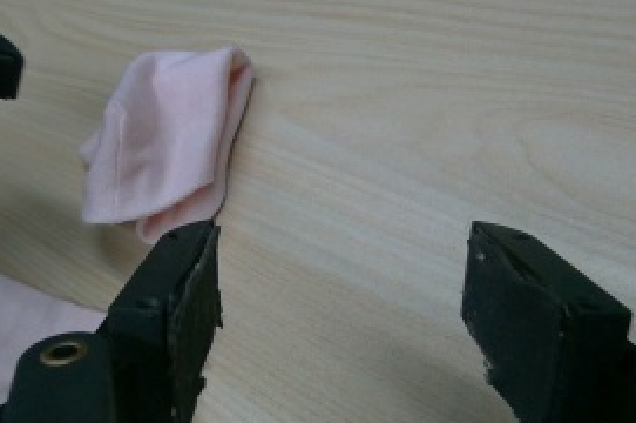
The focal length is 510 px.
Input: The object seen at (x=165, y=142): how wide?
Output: 53mm
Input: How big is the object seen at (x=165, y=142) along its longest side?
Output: 78mm
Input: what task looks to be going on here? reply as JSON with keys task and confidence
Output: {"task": "handling or folding pink fabric items on a wood-grain surface", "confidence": "low"}
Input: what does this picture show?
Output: A wrist-camera view of an open, empty black gripper over a light wood-grain surface, with a small folded pink piece of fabric off to the left.
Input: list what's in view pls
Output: A folded pink cloth item, part of another pale pink item at the left edge, black gripper jaws, a bit of something black at the upper left edge, and a light wood-grain surface.
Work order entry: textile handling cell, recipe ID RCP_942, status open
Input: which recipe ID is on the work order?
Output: The recipe ID is RCP_942.
